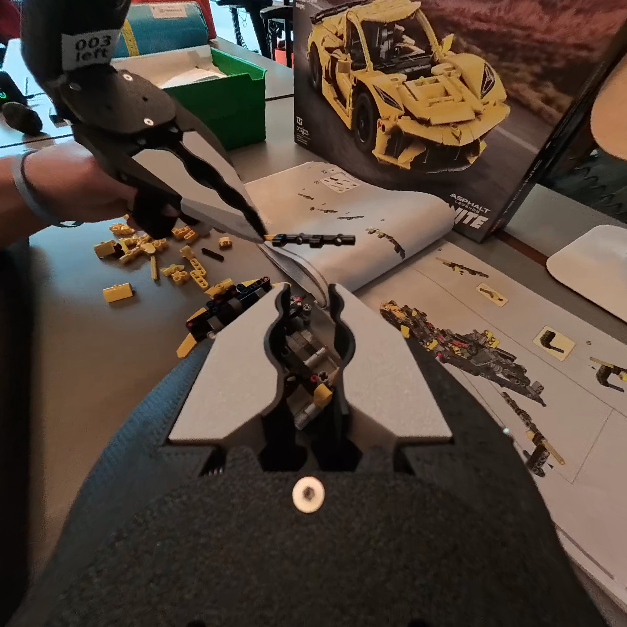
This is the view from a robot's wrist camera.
The camera is separated from point (x=315, y=210) by 36.3cm.
The actual distance between point (x=528, y=289) and point (x=315, y=210) is close to 26.8cm.
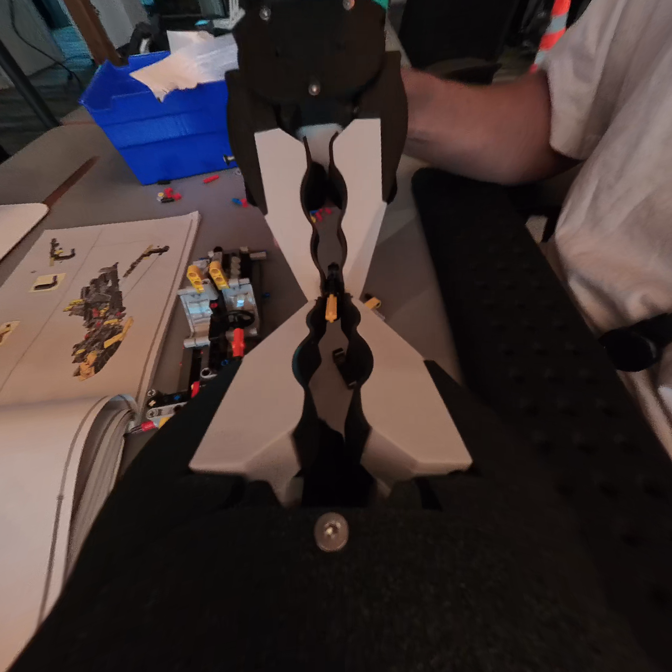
The camera is separated from point (x=228, y=53) by 34.9cm.
The actual distance between point (x=228, y=53) and point (x=298, y=411) is close to 47.6cm.
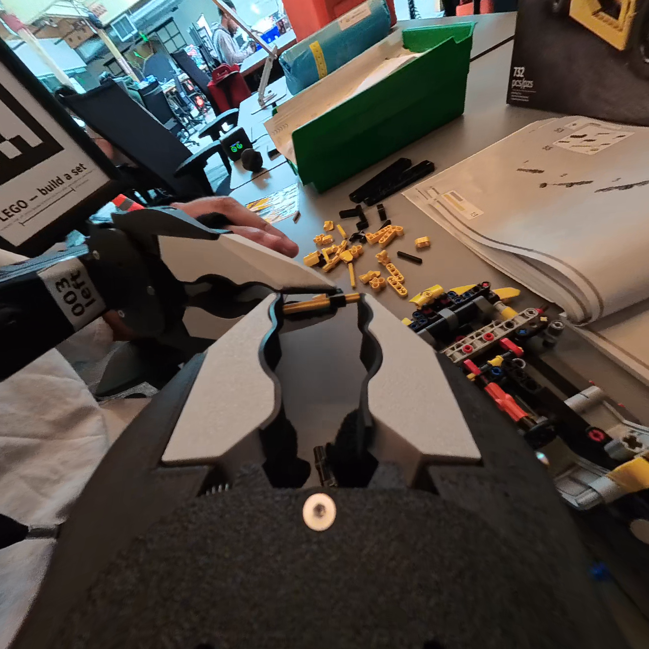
The camera is separated from point (x=480, y=405) by 7.4cm.
The actual distance between point (x=480, y=405) and point (x=44, y=24) is close to 750.2cm.
